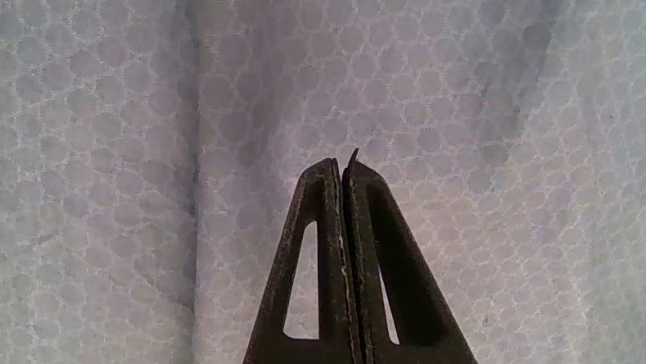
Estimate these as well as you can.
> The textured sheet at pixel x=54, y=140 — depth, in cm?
It's roughly 13.1 centimeters from the lens.
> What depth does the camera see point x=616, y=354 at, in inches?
Roughly 7.3 inches.
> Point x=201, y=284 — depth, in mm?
Depth: 145 millimeters.
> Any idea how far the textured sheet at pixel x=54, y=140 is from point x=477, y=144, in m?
0.111 meters
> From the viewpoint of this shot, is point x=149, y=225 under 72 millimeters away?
nope
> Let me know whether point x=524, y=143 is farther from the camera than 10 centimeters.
yep
